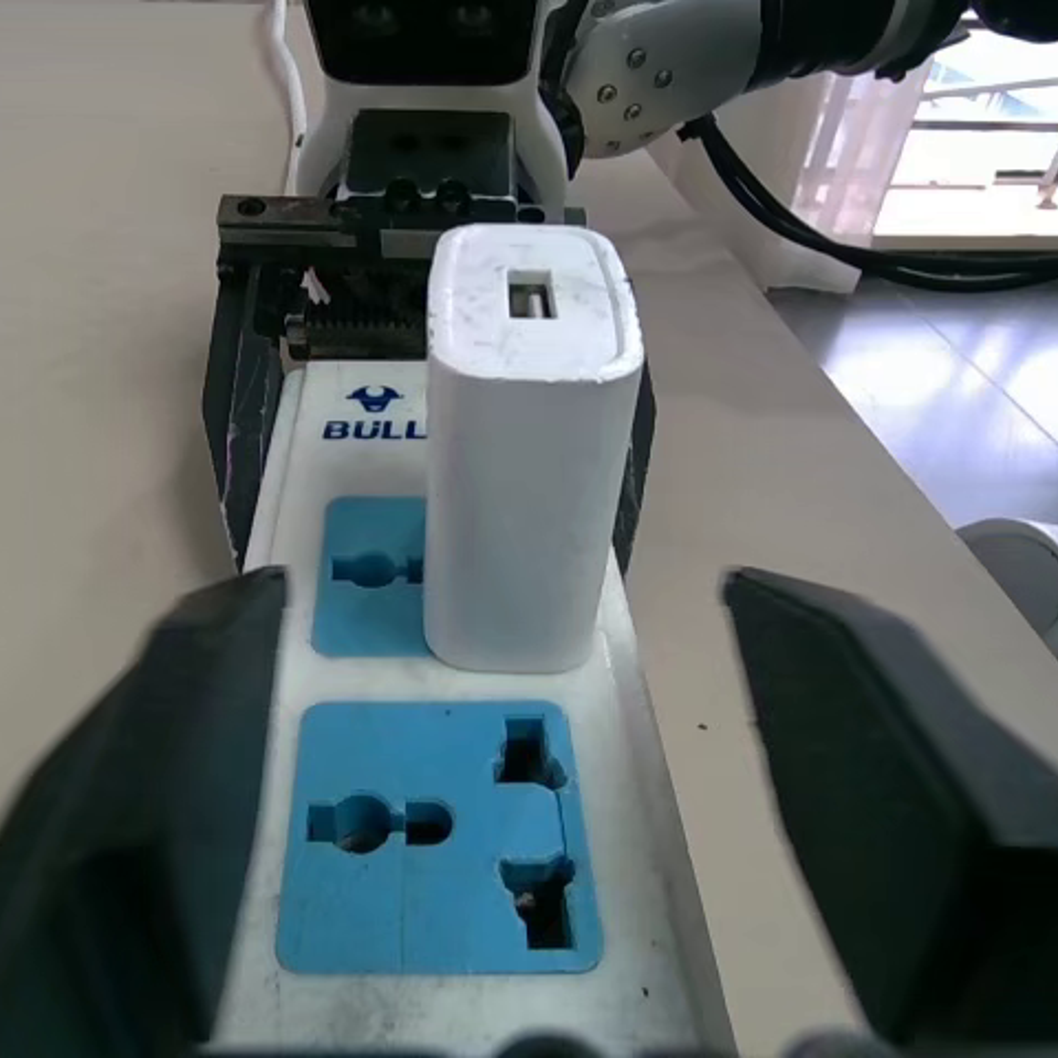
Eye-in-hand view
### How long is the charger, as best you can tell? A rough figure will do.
approx. 6 cm

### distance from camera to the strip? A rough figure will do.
approx. 10 cm

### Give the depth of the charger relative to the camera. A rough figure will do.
approx. 10 cm

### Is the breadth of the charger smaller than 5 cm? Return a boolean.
true

